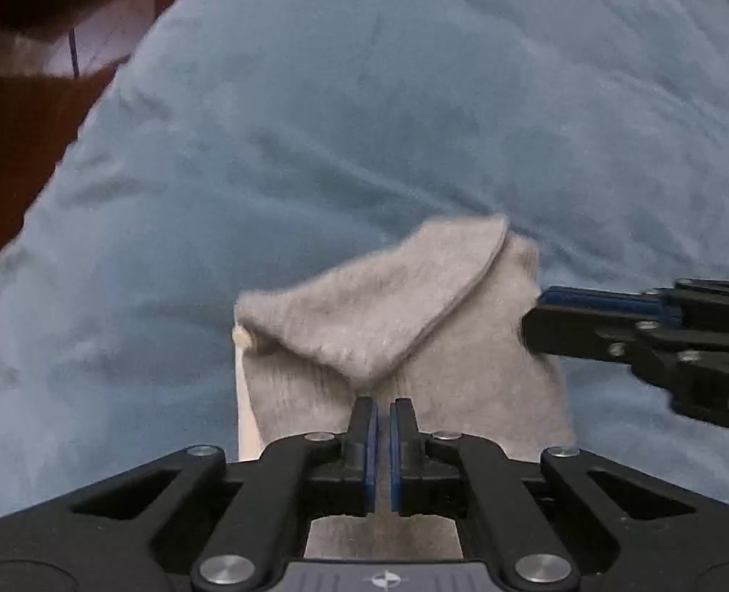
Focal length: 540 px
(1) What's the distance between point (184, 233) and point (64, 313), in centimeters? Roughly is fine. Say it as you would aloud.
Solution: Eight centimetres
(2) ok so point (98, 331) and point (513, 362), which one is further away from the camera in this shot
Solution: Point (98, 331)
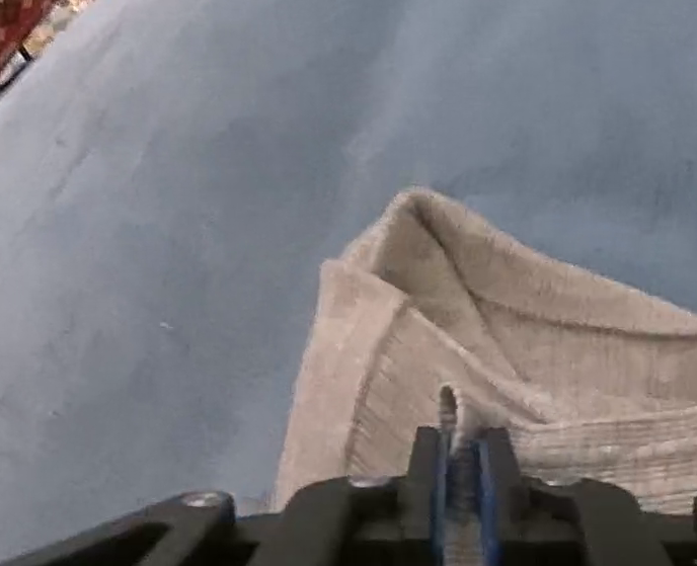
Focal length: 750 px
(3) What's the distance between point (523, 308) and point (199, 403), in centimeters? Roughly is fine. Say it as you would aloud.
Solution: Twelve centimetres
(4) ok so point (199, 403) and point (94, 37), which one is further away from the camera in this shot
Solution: Point (94, 37)
